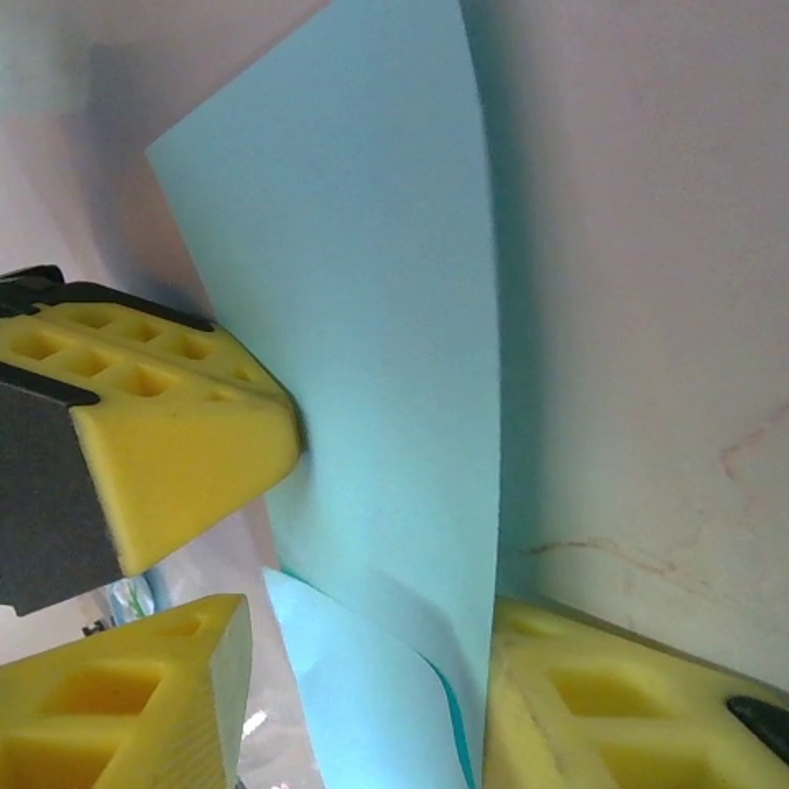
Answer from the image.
[INFO] claw alignment to the paper at <326, 184> (inches; count left and down as positive): [0.2, -2.2]
[INFO] fingertip approach distance the paper at <326, 184> (inches): 1.3
